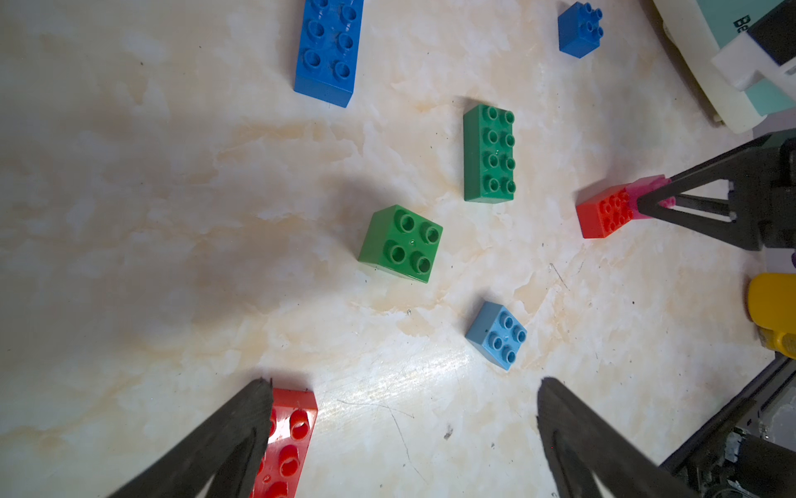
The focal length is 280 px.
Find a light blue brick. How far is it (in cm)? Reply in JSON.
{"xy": [496, 329], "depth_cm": 19.6}
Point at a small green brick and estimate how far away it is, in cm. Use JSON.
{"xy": [402, 239], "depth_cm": 14.6}
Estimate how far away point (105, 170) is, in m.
0.13
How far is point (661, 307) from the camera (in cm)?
32.5
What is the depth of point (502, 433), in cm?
21.9
